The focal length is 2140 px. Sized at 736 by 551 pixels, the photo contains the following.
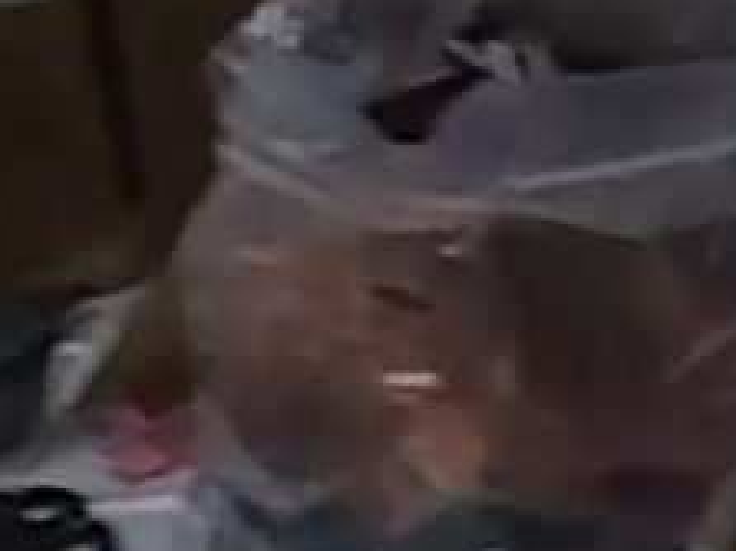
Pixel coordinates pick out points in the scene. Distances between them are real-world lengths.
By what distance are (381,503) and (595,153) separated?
13.4 cm

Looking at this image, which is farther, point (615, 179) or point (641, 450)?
point (641, 450)

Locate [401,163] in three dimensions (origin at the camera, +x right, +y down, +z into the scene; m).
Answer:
(0.009, -0.031, 0.591)

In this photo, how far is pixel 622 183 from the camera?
586 millimetres

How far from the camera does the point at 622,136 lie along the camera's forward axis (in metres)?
0.587

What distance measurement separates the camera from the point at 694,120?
1.909ft

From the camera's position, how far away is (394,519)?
656mm

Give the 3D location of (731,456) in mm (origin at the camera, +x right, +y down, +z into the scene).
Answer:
(118, 59, 688)

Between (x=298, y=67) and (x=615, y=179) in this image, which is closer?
(x=615, y=179)

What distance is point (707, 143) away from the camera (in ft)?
1.930

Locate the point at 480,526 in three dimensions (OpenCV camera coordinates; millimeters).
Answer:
(35, 77, 657)

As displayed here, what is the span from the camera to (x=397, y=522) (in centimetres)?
65.7

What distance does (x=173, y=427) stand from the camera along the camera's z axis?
0.800 metres

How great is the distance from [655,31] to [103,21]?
1.258 metres

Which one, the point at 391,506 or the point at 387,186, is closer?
the point at 387,186

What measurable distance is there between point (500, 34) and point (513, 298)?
94 millimetres

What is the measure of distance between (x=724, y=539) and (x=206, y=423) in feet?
0.585

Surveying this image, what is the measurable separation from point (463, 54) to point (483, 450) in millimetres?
141

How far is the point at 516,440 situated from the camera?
2.103 ft

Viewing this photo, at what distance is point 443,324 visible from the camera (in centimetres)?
65.3
